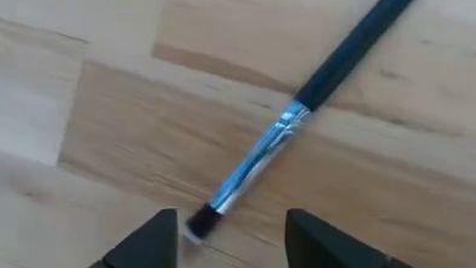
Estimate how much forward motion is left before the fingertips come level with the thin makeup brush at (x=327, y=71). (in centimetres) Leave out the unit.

2.4

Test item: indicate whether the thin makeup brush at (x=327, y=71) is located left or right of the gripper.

right

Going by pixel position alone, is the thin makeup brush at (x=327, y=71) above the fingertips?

yes

